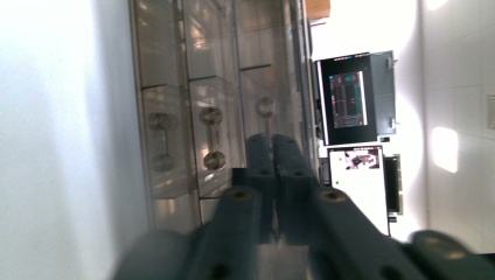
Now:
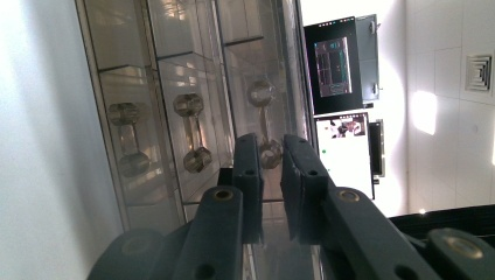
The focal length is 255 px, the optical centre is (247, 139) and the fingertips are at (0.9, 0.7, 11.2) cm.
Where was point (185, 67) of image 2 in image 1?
[209, 87]
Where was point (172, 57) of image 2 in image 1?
[200, 80]
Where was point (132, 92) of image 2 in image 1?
[167, 105]
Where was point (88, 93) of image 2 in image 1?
[132, 105]
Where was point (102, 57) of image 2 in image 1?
[146, 78]
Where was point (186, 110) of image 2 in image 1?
[208, 120]
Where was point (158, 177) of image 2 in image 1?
[181, 174]
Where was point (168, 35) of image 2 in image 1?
[197, 62]
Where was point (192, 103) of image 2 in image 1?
[213, 114]
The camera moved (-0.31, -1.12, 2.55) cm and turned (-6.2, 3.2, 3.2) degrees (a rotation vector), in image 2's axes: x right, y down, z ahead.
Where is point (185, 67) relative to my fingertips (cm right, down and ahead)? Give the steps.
Same point in image 1: (209, 87)
Lens distortion: small
Without the rotation = (209, 87) rotated by (6.2, -3.2, -3.2) degrees = (189, 60)
Disparity in y = 60 - 67 = -7 px, too small to triangulate
Depth ≈ 11.9 cm
Right of the camera = (x - centre x) × depth / focal length = (185 - 247) × 11.9 / 255 = -2.9 cm
Down from the camera = (y - centre y) × depth / focal length = (67 - 139) × 11.9 / 255 = -3.4 cm
From the fingertips = (right, down, depth) - fingertips = (-2.9, -3.4, 11.9) - (0.9, 0.7, 11.2) = (-3.8, -4.1, 0.7) cm
Would closing now pinch that exact spot? no
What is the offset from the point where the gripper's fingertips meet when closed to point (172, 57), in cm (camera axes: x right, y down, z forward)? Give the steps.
Same point in image 1: (200, 80)
Lens distortion: small
Without the rotation = (200, 80) rotated by (6.2, -3.2, -3.2) degrees = (179, 52)
Disparity in x = 179 - 172 = 7 px, too small to triangulate
Depth ≈ 11.9 cm
Right of the camera = (x - centre x) × depth / focal length = (172 - 247) × 11.9 / 255 = -3.5 cm
Down from the camera = (y - centre y) × depth / focal length = (57 - 139) × 11.9 / 255 = -3.8 cm
From the fingertips = (right, down, depth) - fingertips = (-3.5, -3.8, 11.9) - (0.9, 0.7, 11.2) = (-4.4, -4.5, 0.7) cm
Would closing now pinch that exact spot? no
